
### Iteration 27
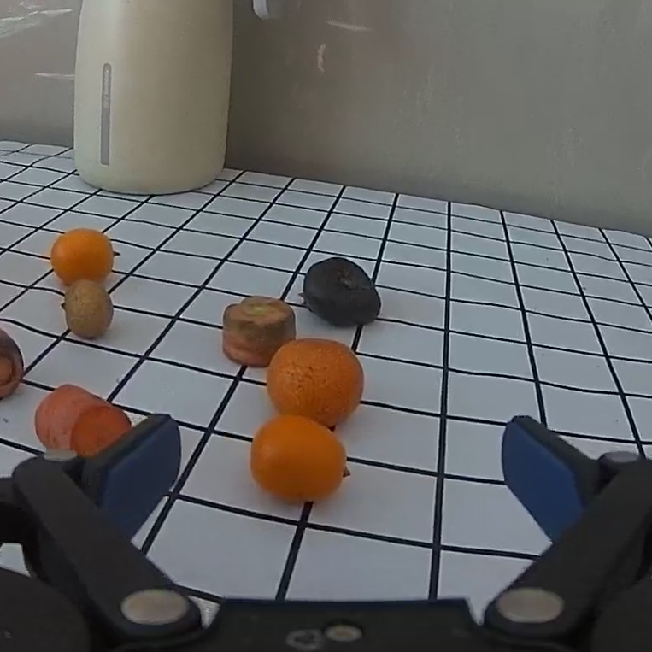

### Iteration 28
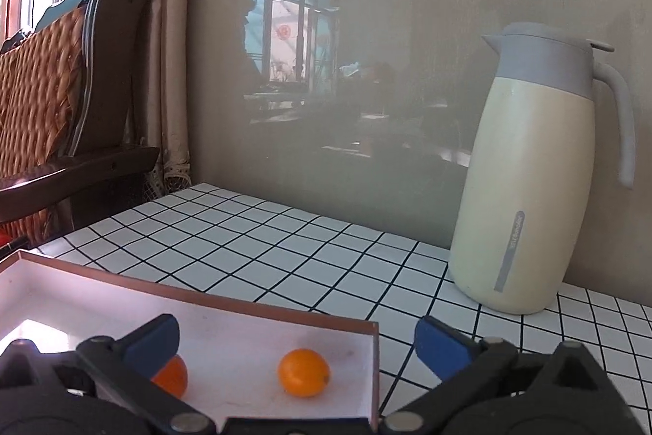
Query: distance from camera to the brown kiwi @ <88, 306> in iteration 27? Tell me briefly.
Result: Roughly 29.2cm from the viewpoint.
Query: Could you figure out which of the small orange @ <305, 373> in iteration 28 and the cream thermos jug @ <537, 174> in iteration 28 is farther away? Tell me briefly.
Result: The cream thermos jug, I'd say.
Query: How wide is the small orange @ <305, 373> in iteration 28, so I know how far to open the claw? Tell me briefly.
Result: About 3.4cm across.
